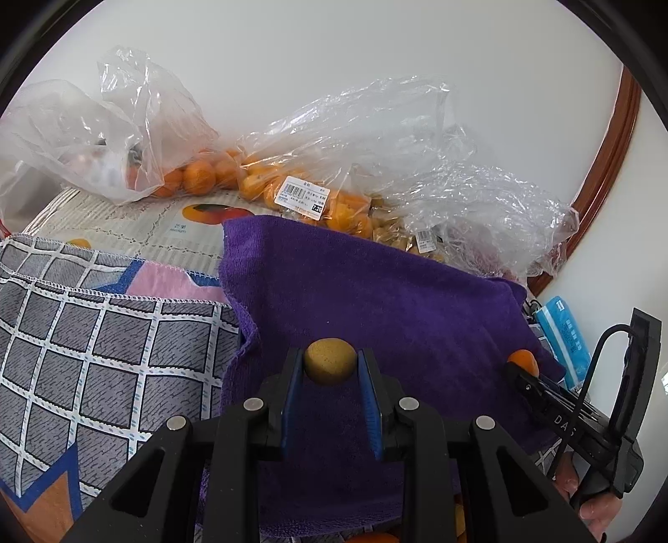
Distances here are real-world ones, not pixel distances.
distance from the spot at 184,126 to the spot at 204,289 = 0.136 m
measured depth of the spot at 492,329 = 0.261 m
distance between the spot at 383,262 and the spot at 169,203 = 0.224 m
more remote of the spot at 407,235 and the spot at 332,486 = the spot at 407,235
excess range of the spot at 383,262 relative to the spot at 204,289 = 0.067 m
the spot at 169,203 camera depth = 0.216 m
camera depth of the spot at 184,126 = 0.152 m
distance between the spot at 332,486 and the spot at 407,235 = 0.259 m
